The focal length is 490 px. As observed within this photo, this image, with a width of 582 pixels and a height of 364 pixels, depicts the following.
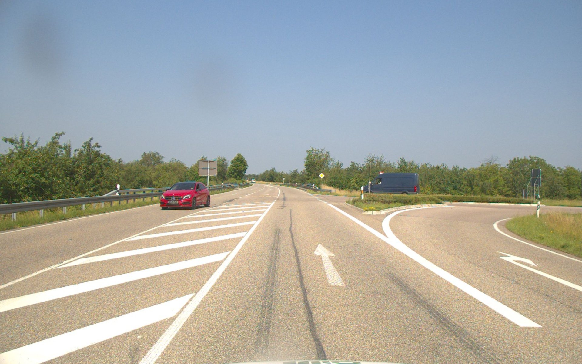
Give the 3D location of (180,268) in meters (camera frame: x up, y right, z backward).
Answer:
(-1.52, -2.06, -8.72)

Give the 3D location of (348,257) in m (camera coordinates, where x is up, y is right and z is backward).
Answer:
(-1.59, 1.11, -10.34)

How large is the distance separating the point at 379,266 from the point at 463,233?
860 cm

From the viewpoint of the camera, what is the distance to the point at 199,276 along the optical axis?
26.3 feet

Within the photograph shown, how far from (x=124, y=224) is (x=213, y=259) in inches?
348

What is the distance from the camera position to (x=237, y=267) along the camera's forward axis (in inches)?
351

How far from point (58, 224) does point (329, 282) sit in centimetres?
1369

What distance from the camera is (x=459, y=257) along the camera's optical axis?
10.8 meters

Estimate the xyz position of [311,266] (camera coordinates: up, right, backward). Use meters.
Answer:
(-1.55, 0.28, -9.10)

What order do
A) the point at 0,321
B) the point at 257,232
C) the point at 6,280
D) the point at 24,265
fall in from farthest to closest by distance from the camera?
the point at 257,232 → the point at 24,265 → the point at 6,280 → the point at 0,321

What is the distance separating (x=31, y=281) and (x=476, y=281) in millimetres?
7102

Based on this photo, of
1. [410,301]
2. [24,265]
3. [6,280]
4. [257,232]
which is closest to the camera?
[410,301]

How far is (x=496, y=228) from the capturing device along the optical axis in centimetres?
2015

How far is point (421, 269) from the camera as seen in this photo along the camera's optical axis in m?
9.16

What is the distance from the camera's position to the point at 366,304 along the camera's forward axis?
6.40m

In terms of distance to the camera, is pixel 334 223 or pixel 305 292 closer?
pixel 305 292

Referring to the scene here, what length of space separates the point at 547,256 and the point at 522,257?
35.5 inches

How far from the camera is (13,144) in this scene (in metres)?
25.8

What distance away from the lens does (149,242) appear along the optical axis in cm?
1225

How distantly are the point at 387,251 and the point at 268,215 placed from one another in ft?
37.3

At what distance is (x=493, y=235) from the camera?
16720 millimetres

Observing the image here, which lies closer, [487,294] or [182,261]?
[487,294]

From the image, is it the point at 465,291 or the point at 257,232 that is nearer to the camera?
the point at 465,291
